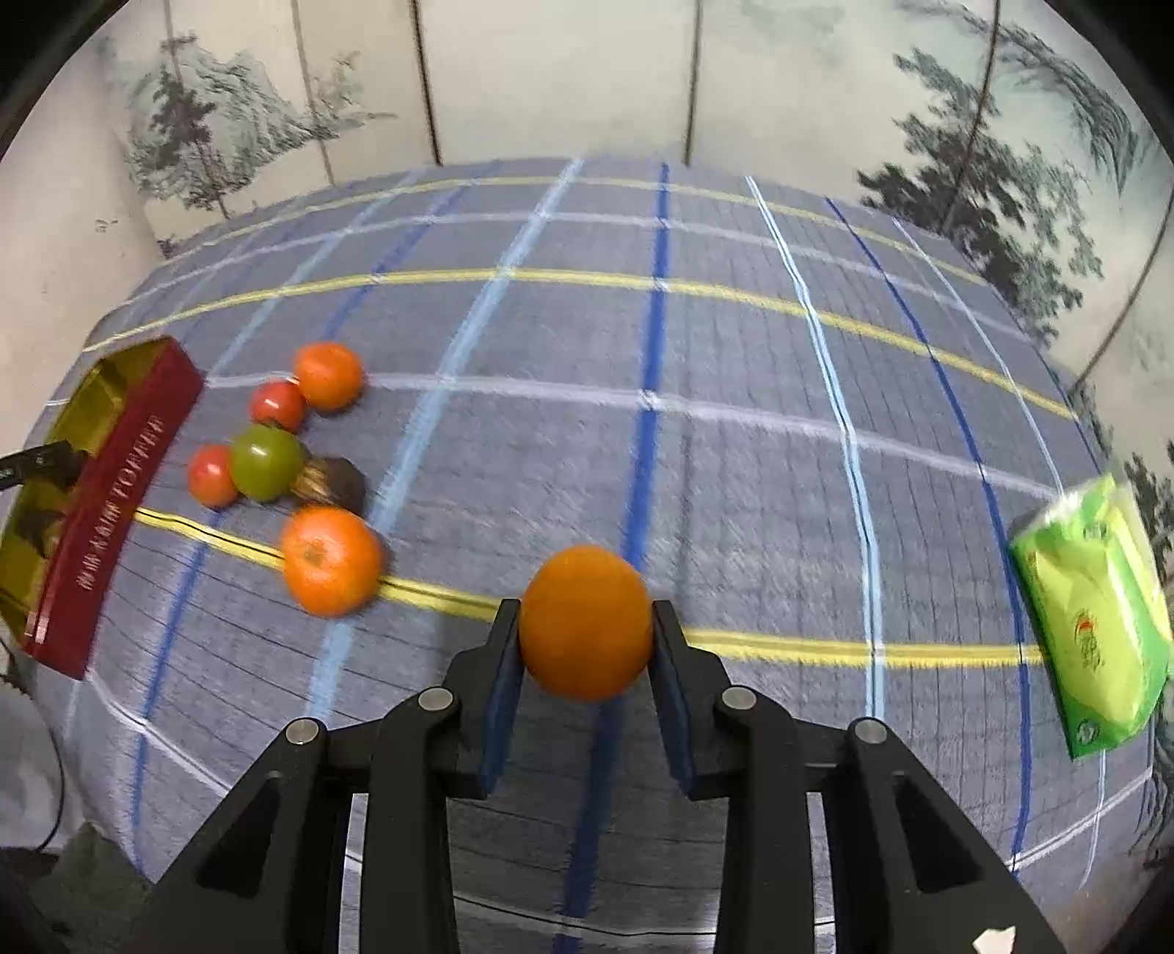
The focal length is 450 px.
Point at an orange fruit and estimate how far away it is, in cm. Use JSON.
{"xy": [585, 621], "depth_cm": 9.8}
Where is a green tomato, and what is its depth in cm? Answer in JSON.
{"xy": [266, 459], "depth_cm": 16.4}
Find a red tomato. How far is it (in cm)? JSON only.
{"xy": [210, 481], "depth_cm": 16.2}
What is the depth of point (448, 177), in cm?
41.9
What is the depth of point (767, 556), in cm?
16.6
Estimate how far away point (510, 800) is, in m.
0.12
